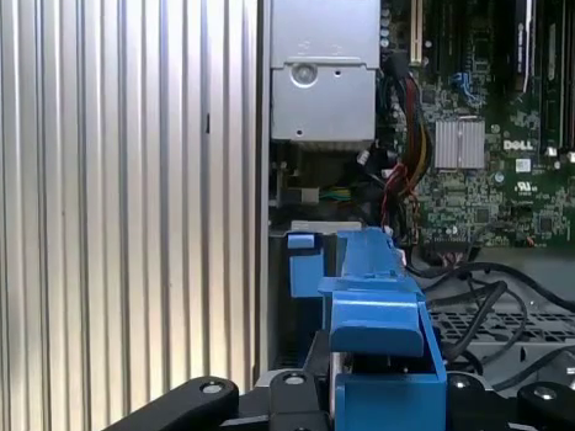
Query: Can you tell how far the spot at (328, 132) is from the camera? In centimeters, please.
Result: About 29.0 centimeters.
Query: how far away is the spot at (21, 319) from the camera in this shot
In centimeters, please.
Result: About 48.8 centimeters.
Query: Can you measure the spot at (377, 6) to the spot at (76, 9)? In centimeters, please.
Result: About 31.6 centimeters.
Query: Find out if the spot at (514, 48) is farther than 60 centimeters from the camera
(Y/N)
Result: N.
